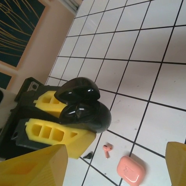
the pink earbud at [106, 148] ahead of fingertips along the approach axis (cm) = 20.3
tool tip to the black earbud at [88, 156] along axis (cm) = 21.6
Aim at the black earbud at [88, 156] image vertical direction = down
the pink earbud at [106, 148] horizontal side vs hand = left
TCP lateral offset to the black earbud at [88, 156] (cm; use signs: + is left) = 6.5
